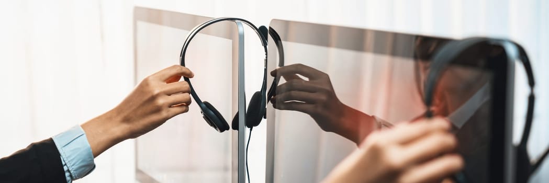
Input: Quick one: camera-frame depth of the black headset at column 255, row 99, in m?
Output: I'd say 1.333 meters.
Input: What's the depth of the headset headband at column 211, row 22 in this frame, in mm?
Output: I'd estimate 1264 millimeters.
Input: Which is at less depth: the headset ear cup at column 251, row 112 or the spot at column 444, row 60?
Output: The spot at column 444, row 60 is in front.
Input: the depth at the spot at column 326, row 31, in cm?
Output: Depth: 104.7 centimeters.
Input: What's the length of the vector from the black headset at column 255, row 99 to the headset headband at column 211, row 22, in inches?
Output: approx 6.0 inches
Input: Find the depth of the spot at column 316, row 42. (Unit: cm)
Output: Estimated at 106.9 centimeters.
